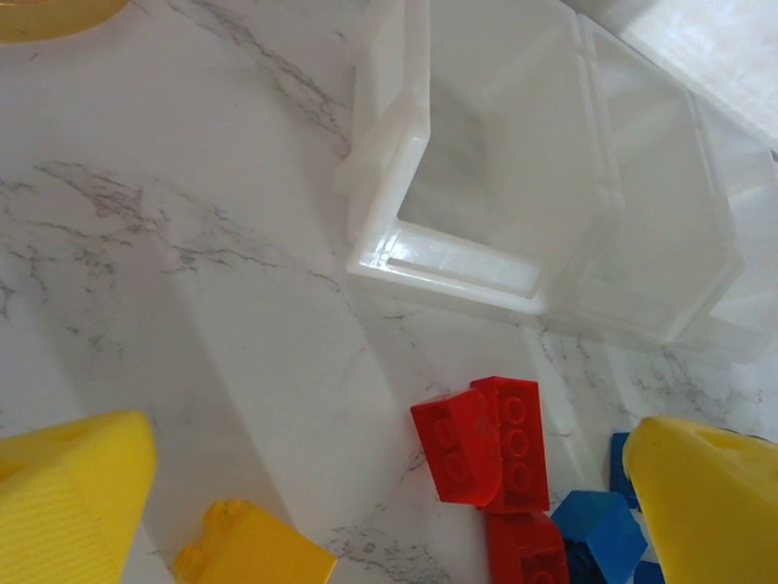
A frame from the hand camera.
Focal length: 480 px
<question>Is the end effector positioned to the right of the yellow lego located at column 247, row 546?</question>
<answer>yes</answer>
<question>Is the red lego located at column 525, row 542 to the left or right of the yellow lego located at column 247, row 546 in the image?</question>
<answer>right</answer>
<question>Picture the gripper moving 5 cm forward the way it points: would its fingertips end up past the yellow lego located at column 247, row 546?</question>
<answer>yes</answer>
